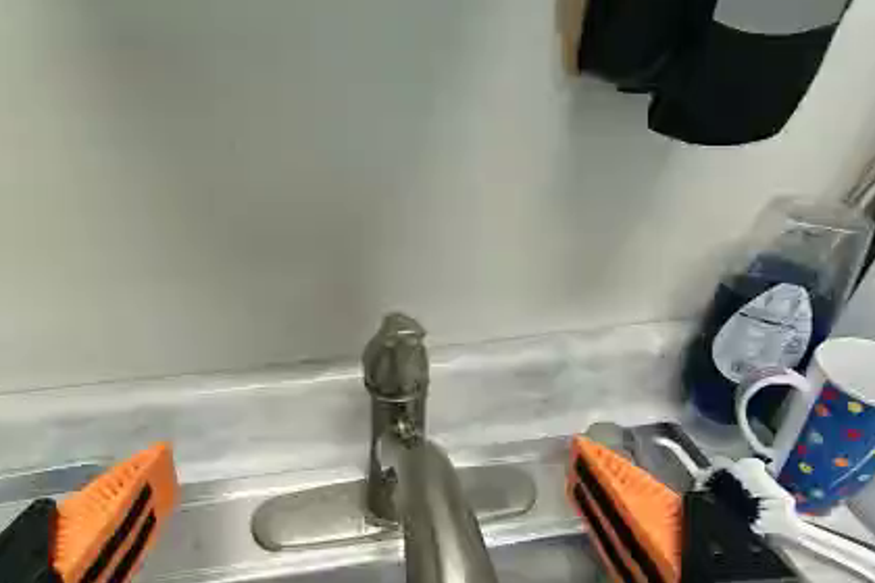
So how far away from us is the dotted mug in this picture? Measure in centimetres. Approximately 38.0 centimeters
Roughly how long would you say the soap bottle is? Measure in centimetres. Approximately 21.9 centimeters
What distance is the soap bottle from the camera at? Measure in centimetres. Approximately 40.5 centimeters
